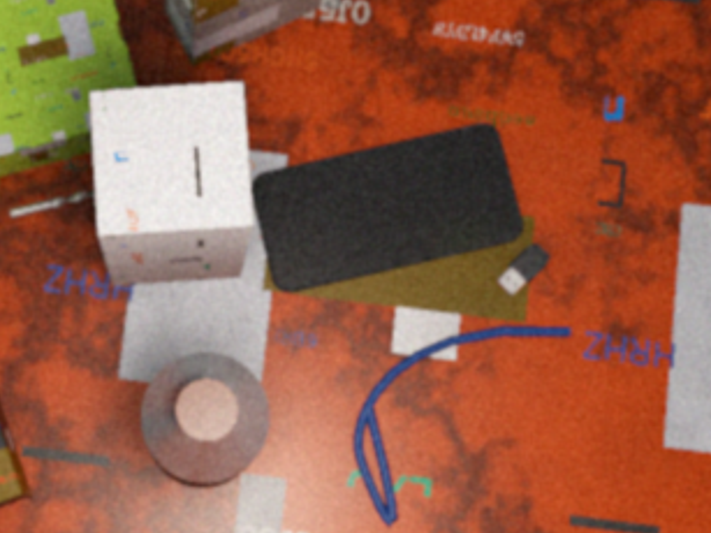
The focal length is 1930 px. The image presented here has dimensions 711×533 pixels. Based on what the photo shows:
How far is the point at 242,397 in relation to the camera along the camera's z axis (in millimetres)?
982

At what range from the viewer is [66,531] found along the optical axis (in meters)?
1.127

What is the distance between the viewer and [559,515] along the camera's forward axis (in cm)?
115.4

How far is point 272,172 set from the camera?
3.801 feet
